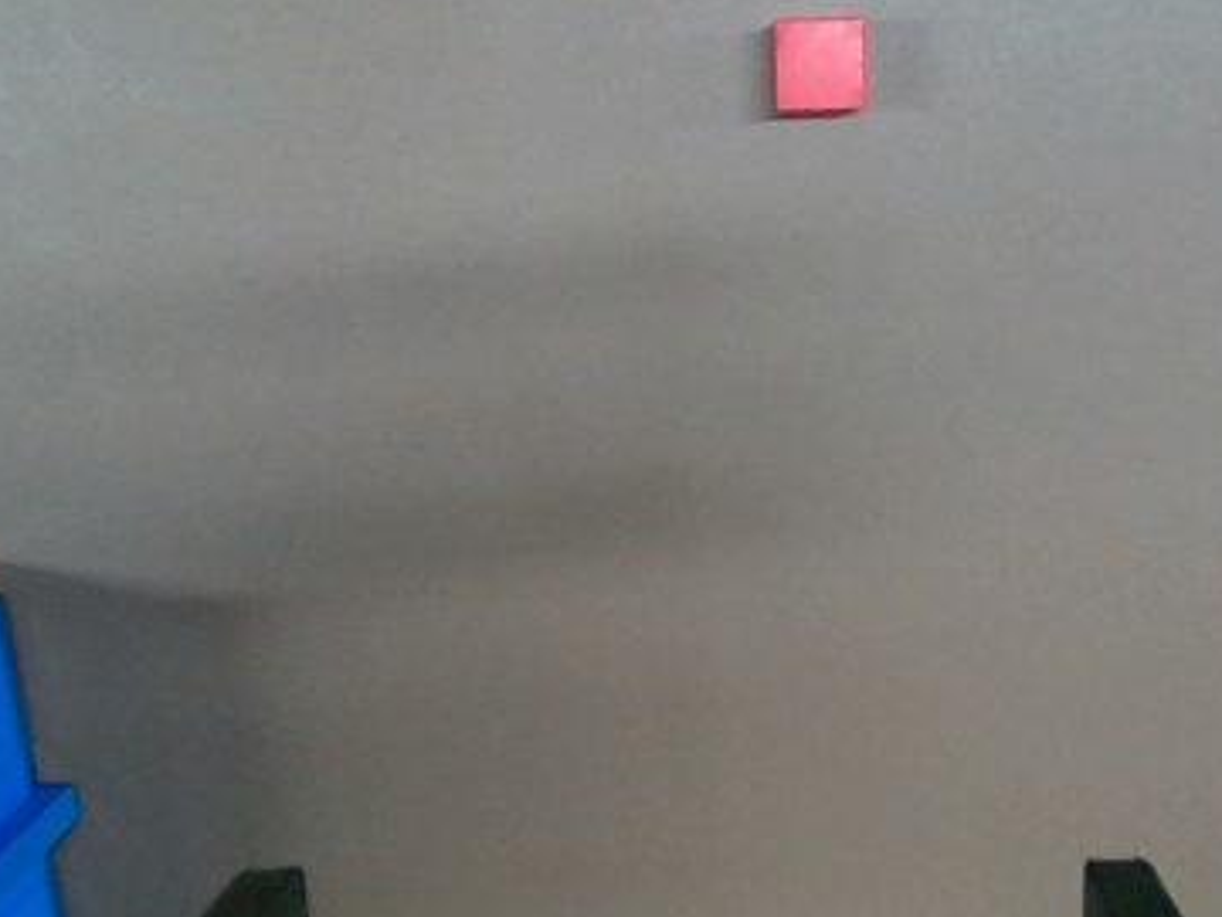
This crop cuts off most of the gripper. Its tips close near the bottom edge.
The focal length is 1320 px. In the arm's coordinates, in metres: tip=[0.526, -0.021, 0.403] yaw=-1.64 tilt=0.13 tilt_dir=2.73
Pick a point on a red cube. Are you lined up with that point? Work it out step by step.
Red cube: pixel (823, 66)
Where the gripper would land: (790, 325)
Error right in the image ≈ 0.015 m
Error up in the image ≈ 0.106 m
Image right, in the arm's axes = (cos(yaw), sin(yaw)) = (cos(-1.64), sin(-1.64)) = (-0.069, -0.998)
Image up, in the arm's axes = (-sin(yaw), cos(yaw)) = (0.998, -0.069)
Move = error right · image right + error up · image up = 0.015 · (-0.069, -0.998) + 0.106 · (0.998, -0.069) = (0.105, -0.022) m
New position = tip + move = (0.526, -0.021) + (0.105, -0.022) = (0.631, -0.043) m
Distance to move = √(0.105² + (-0.022)²) = 0.107 m
Lined up (within 0.02 m)? 0.107 ≥ 0.02, so no
